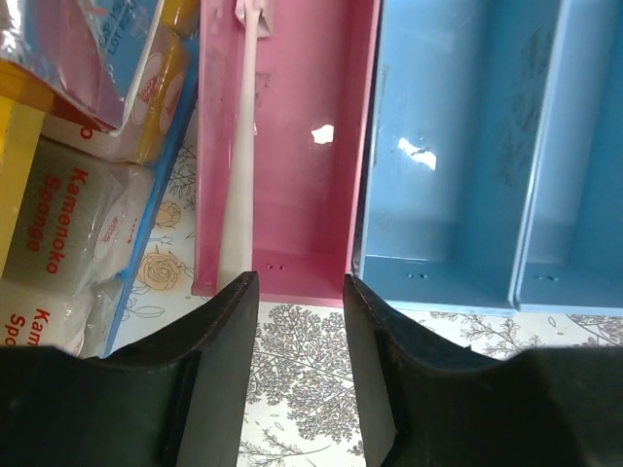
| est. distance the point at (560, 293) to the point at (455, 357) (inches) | 6.4 |
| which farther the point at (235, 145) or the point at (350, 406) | point at (350, 406) |
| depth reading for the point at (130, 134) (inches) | 7.2 |
